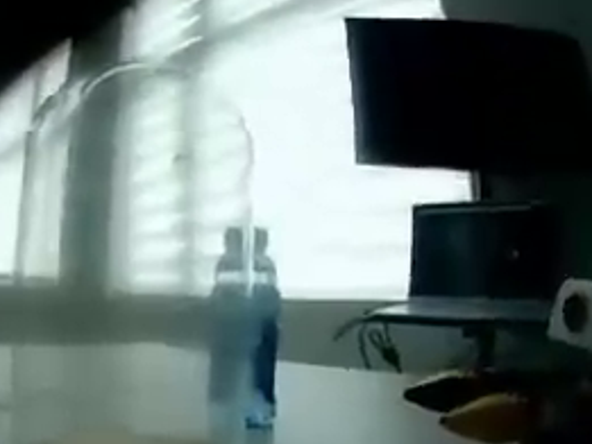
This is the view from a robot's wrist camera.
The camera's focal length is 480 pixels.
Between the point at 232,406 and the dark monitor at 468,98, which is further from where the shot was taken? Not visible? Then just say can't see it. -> dark monitor at 468,98
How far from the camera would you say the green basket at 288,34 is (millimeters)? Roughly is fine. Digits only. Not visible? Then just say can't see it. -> can't see it
